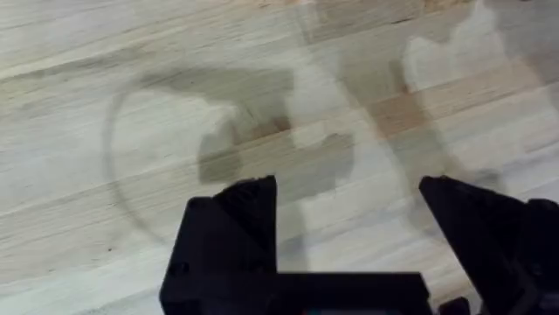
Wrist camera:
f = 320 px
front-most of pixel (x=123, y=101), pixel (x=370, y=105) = pixel (x=123, y=101)
